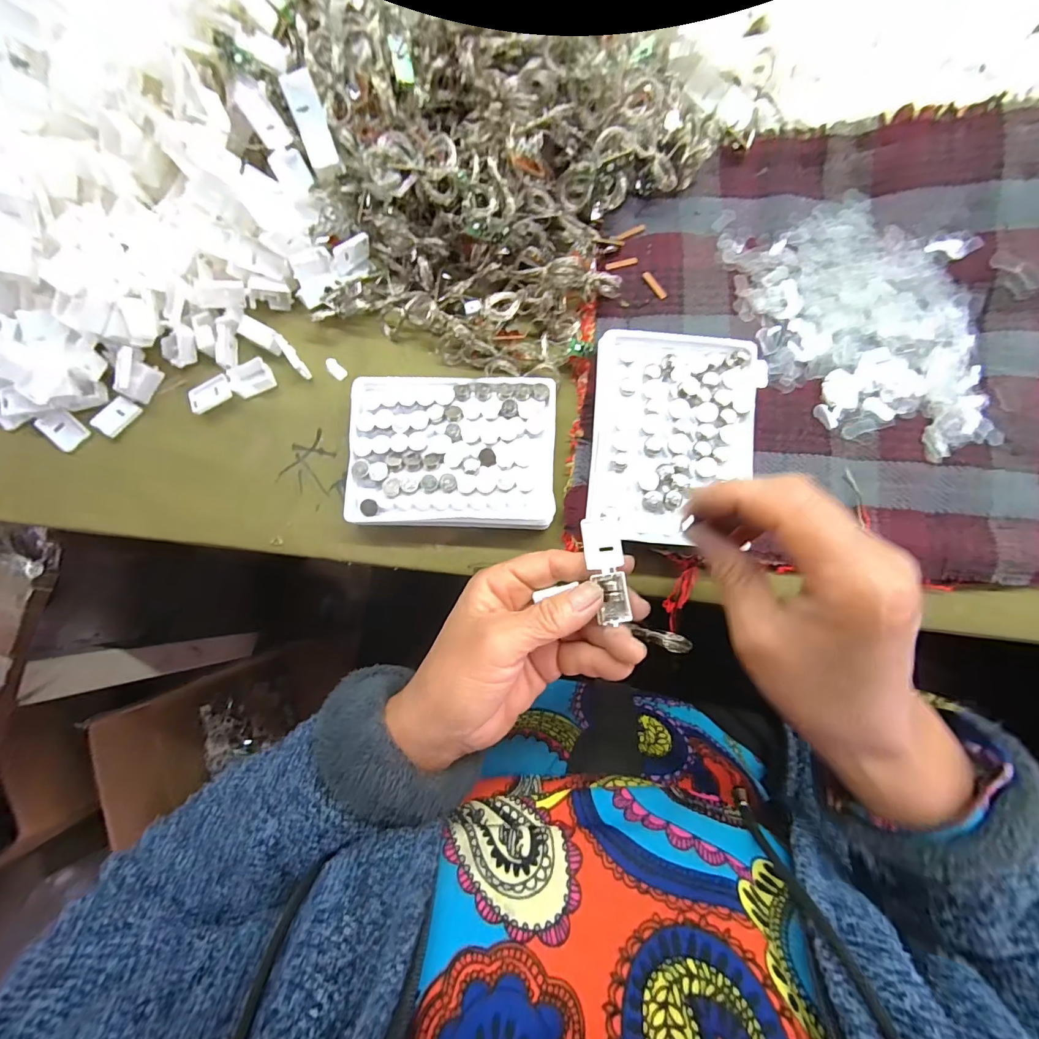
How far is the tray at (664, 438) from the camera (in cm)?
27.3
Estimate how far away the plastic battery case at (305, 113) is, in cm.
28.2
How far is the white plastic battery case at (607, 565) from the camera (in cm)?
23.4
